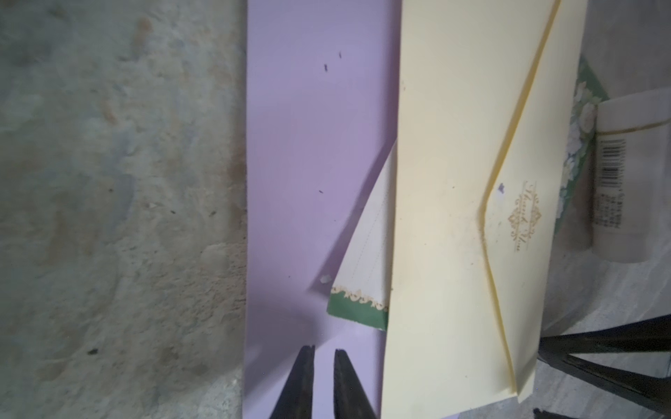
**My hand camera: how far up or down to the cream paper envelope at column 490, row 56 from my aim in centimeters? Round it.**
Up 10 cm.

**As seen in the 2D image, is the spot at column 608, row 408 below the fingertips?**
Yes.

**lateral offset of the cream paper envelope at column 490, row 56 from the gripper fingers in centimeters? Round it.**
Right 8 cm.

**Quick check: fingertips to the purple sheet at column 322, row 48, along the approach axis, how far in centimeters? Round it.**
Roughly 4 cm.

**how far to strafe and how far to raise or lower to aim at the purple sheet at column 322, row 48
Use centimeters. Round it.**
Right 0 cm, then up 10 cm.

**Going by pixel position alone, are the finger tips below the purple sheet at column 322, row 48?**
Yes.

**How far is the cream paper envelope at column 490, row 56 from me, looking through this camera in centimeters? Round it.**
Roughly 11 cm.

